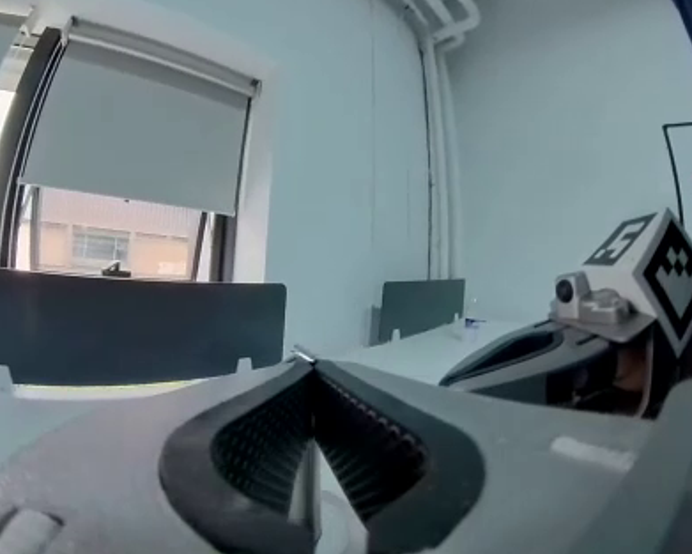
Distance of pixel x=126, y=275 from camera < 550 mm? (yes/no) no
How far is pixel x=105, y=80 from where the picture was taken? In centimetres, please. Close to 49 cm.
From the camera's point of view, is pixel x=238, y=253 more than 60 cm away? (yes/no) yes
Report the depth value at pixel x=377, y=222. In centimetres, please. About 118 cm.
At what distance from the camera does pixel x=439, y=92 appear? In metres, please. I'd estimate 1.53 m.
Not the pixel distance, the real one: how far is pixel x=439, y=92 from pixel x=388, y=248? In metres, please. I get 1.24 m.
